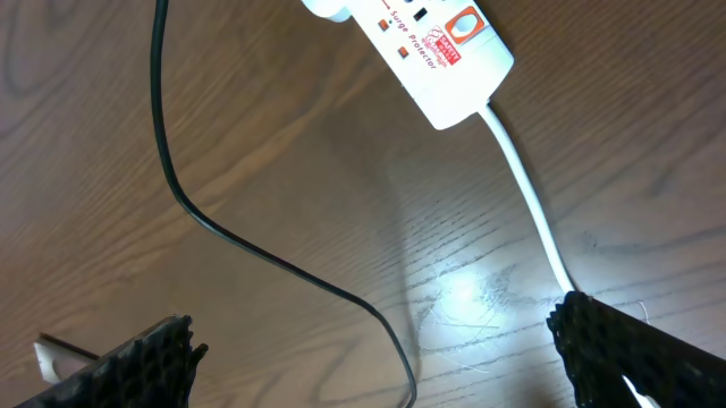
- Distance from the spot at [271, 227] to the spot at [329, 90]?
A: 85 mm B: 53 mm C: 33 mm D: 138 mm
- D
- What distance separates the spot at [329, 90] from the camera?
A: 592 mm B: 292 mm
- B
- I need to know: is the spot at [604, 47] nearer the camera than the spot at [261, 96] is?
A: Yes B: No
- A
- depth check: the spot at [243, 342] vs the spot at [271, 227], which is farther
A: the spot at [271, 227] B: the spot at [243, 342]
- B
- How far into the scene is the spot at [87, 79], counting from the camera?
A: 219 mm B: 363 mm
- B
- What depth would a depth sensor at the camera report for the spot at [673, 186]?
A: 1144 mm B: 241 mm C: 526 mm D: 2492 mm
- B
